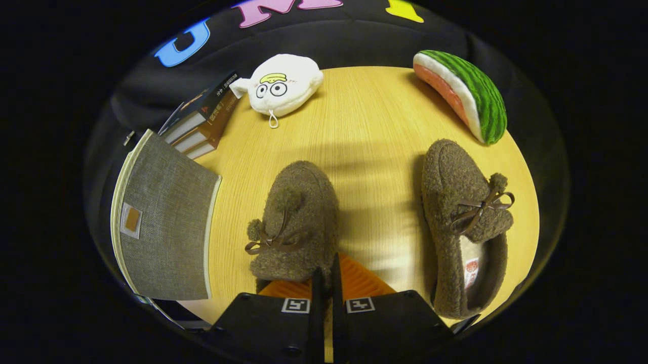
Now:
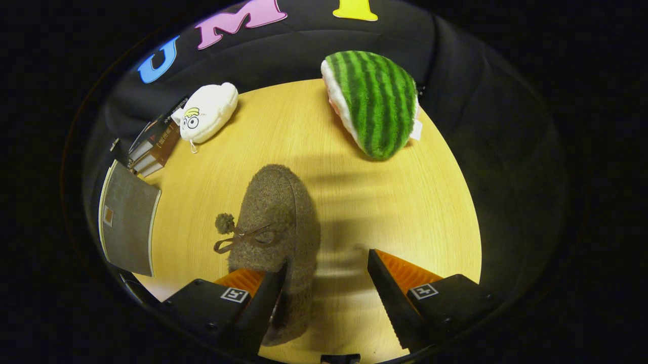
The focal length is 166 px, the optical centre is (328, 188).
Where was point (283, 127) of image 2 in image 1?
[395, 107]
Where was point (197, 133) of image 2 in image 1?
[284, 102]
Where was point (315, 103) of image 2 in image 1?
[410, 88]
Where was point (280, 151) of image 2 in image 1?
[408, 130]
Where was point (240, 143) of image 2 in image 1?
[350, 118]
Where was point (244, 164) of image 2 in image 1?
[373, 140]
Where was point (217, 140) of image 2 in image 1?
[307, 114]
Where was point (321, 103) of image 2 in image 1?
[416, 89]
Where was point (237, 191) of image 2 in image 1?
[380, 168]
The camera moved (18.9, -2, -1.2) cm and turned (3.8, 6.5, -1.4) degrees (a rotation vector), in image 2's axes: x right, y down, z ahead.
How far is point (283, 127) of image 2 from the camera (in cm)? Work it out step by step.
Match in image 1: (395, 107)
Lens distortion: too large to triangulate
Estimated depth ≈ 29.9 cm
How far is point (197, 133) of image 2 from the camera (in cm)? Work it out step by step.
Match in image 1: (284, 102)
Lens distortion: too large to triangulate
Estimated depth ≈ 26.9 cm
